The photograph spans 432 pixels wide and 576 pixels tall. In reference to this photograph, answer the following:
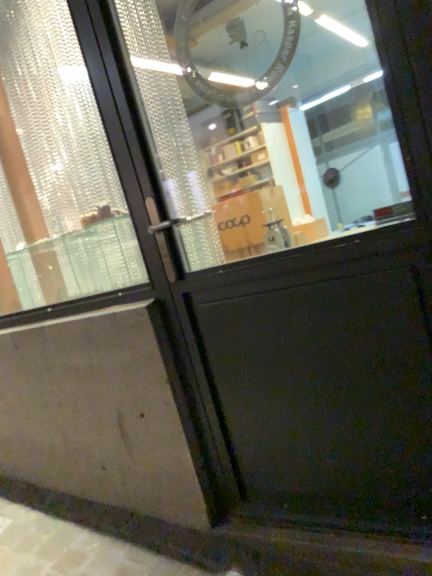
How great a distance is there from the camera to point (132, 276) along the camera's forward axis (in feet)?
7.33

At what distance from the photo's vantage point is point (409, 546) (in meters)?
1.36

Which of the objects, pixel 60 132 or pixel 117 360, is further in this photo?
pixel 60 132

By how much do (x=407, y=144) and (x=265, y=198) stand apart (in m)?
2.63

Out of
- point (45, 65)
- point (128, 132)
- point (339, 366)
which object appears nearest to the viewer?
point (339, 366)

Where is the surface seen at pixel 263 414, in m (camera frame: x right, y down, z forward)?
(0.15, 0.42, 1.54)

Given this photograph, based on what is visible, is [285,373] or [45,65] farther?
[45,65]

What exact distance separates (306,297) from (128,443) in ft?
3.04

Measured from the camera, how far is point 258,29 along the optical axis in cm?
131

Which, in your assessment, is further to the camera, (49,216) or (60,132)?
(49,216)

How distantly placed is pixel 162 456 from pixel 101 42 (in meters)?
1.41

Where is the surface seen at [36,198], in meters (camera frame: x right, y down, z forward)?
(-0.94, -0.44, 2.53)

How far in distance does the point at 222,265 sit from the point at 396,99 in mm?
661

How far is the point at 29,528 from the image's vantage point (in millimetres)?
1855

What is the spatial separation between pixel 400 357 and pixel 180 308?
70cm

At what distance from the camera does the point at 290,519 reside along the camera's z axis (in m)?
1.58

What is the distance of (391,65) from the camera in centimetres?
111

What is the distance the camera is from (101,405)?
6.04ft

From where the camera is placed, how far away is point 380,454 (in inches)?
53.6

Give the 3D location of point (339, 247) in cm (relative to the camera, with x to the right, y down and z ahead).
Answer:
(33, -9, 129)

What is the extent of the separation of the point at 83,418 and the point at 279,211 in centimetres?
245

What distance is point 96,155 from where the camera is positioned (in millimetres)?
2438

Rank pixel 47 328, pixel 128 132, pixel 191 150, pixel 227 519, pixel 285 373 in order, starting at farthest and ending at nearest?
pixel 191 150, pixel 47 328, pixel 227 519, pixel 128 132, pixel 285 373
